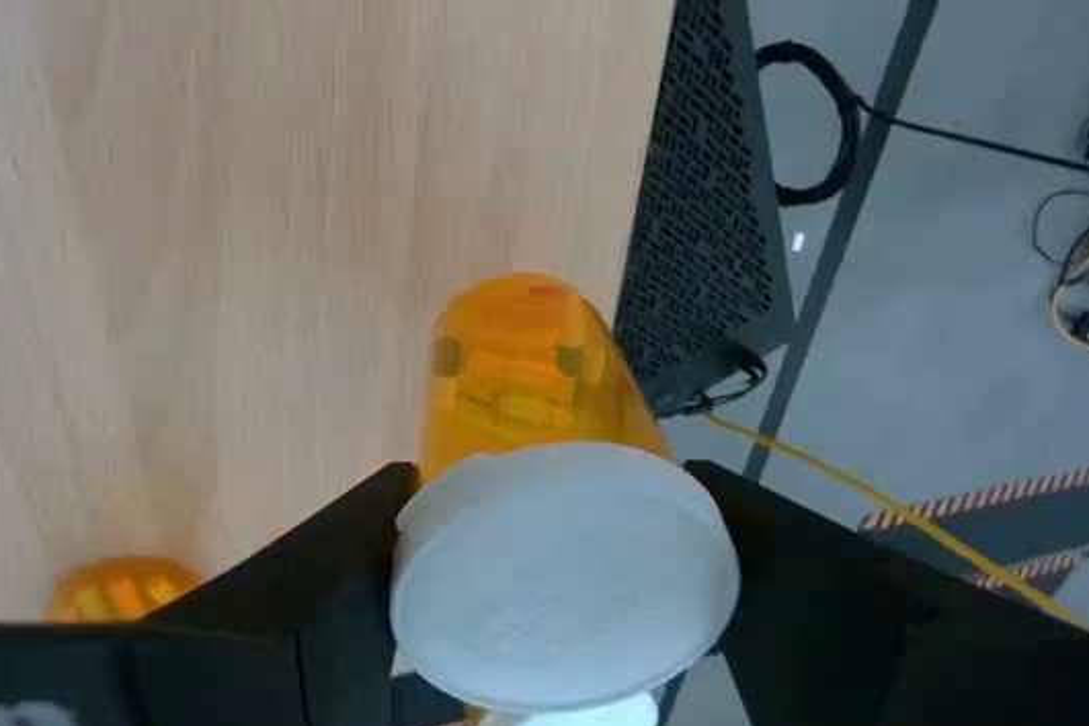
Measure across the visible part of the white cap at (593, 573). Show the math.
Real span: about 4.3 cm
Opposite edges: (392, 596), (735, 558)
Apparent span = sqrt((735 - 392)^2 + (596 - 558)^2) = 345 px
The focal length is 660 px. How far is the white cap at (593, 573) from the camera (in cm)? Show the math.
Distance = focal length * real span / apparent span = 660 * 4.3 / 345 = 8.2 cm
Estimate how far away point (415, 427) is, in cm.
17.1
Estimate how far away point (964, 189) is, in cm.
152.9
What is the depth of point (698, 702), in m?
2.432
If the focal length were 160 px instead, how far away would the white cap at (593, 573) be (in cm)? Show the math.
Distance = focal length * real span / apparent span = 160 * 4.3 / 345 = 2.0 cm
